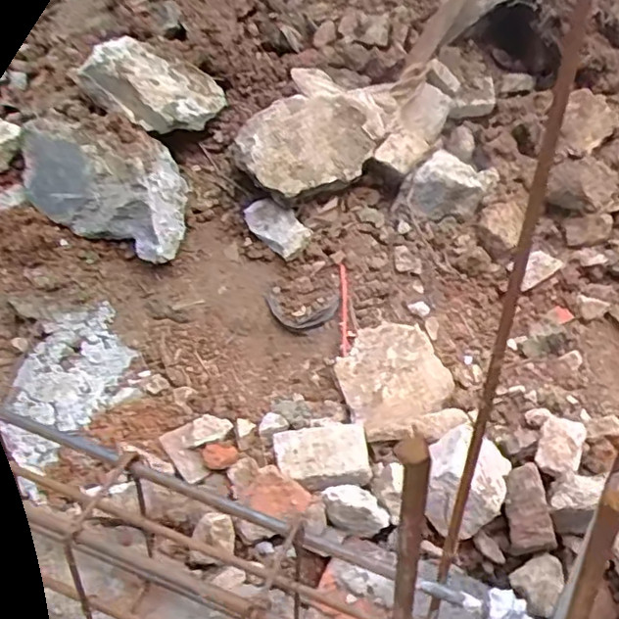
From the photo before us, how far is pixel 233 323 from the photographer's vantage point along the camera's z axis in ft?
2.891

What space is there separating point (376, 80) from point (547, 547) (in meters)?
0.694

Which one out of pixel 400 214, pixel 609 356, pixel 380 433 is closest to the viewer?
pixel 380 433

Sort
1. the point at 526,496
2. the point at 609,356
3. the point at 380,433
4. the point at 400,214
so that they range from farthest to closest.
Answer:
the point at 400,214 > the point at 609,356 > the point at 380,433 > the point at 526,496

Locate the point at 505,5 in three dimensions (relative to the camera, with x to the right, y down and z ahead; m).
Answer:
(0.315, -0.488, 1.025)

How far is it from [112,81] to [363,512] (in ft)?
2.070

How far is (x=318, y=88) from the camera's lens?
3.115 feet

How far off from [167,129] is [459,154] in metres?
0.447

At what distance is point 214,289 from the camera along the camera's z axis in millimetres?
895

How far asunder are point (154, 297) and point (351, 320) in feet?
0.902

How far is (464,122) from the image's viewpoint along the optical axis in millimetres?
1015

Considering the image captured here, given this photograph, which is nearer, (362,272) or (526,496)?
(526,496)

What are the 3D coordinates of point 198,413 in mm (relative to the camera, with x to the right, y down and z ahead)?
(-142, 133, 815)

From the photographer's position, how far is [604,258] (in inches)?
35.42

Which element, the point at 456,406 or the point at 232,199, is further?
the point at 232,199

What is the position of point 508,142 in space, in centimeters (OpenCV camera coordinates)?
(31.1, -26.1, 99.9)

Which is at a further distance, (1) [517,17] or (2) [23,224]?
(1) [517,17]

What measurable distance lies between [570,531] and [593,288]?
0.367 meters

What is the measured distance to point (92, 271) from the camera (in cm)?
87.9

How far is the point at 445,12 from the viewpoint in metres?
0.999

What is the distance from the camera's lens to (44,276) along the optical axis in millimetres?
857

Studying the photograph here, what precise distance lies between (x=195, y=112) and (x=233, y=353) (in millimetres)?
337

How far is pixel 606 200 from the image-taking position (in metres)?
0.895
